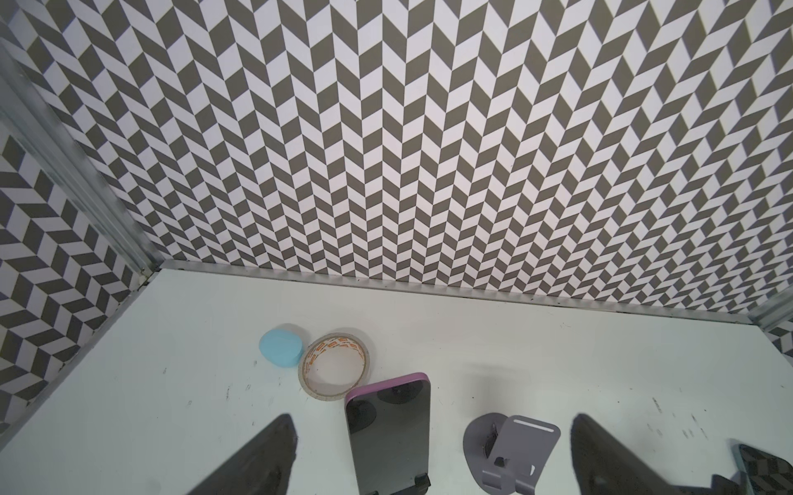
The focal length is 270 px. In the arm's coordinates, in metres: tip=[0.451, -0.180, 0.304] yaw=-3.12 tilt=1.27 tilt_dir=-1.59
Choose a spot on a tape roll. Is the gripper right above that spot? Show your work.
Tape roll: pixel (335, 364)
Spot straight below the gripper: below the image
Error right in the image ≈ -0.091 m
Error up in the image ≈ 0.167 m
Image right, in the arm's axes = (cos(yaw), sin(yaw)) = (cos(-3.12), sin(-3.12)) = (-1.000, -0.022)
Image up, in the arm's axes = (-sin(yaw), cos(yaw)) = (0.022, -1.000)
Move = error right × image right + error up × image up = -0.091 × (-1.000, -0.022) + 0.167 × (0.022, -1.000) = (0.095, -0.165) m
Goal = tip + move = (0.451, -0.180) + (0.095, -0.165) = (0.546, -0.345) m
Length of the move = √(0.095² + (-0.165)²) = 0.190 m
Lined up (within 0.02 m)? 0.190 ≥ 0.02, so no
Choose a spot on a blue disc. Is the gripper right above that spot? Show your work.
Blue disc: pixel (281, 345)
Spot straight below the gripper: below the image
Error right in the image ≈ -0.164 m
Error up in the image ≈ 0.178 m
Image right, in the arm's axes = (cos(yaw), sin(yaw)) = (cos(-3.12), sin(-3.12)) = (-1.000, -0.022)
Image up, in the arm's axes = (-sin(yaw), cos(yaw)) = (0.022, -1.000)
Move = error right × image right + error up × image up = -0.164 × (-1.000, -0.022) + 0.178 × (0.022, -1.000) = (0.168, -0.174) m
Goal = tip + move = (0.451, -0.180) + (0.168, -0.174) = (0.619, -0.354) m
Length of the move = √(0.168² + (-0.174)²) = 0.242 m
Lined up (within 0.02 m)? 0.242 ≥ 0.02, so no
